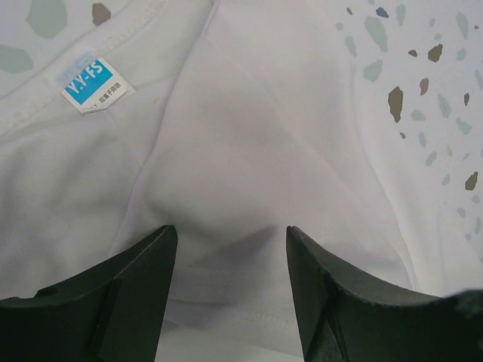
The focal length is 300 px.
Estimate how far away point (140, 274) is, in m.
0.097
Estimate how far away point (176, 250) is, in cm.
14.7
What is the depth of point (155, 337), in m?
0.113
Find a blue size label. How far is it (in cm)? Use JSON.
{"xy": [96, 75], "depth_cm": 14.0}
